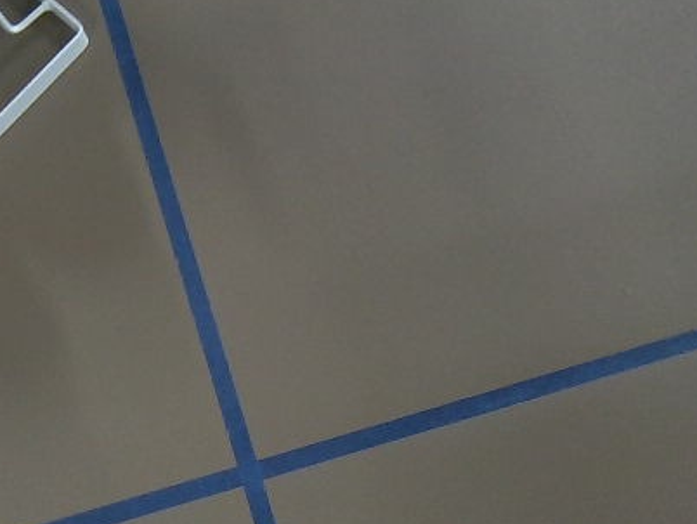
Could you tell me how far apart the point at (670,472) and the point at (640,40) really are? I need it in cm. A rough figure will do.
I'd say 22 centimeters.
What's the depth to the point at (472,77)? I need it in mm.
Maybe 431 millimeters.
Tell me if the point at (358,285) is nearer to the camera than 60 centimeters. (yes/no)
yes
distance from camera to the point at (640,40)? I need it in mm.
I'd say 444 millimeters.
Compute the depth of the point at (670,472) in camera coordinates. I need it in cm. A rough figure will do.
I'd estimate 40 centimeters.
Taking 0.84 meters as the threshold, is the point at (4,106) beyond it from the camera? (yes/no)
no
